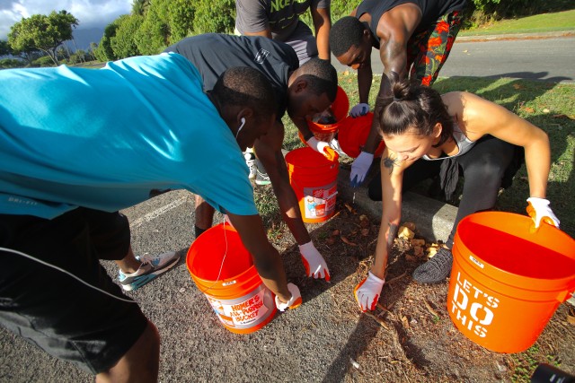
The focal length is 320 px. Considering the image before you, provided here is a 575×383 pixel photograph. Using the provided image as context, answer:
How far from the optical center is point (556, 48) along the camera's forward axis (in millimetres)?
7109

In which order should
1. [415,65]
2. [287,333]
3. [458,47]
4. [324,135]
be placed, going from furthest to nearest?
[458,47]
[415,65]
[324,135]
[287,333]

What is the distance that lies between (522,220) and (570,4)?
1669cm

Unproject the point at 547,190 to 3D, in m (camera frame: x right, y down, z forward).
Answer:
(2.00, -0.01, 2.45)

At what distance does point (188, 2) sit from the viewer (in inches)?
777

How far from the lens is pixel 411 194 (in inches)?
101

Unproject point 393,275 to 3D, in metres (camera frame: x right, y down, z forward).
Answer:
(0.71, 0.56, 2.12)

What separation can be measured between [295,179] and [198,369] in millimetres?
1437

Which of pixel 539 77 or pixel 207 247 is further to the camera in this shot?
pixel 539 77

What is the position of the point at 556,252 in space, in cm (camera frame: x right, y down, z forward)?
(132, 30, 156)

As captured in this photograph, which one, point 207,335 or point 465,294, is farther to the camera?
point 207,335

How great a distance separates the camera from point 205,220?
2.54m

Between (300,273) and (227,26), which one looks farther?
(227,26)

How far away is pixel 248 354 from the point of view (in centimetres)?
182

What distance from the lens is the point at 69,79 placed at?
1017 mm

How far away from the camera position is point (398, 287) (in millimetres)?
2037

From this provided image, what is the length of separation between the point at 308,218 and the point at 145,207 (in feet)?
5.93

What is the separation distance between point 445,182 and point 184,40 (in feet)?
6.74

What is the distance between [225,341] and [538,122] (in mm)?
3647

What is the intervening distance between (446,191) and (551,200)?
0.82 metres

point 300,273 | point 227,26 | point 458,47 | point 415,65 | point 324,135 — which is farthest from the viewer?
point 227,26

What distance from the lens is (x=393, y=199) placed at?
1979 mm

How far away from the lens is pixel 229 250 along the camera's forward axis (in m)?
2.16
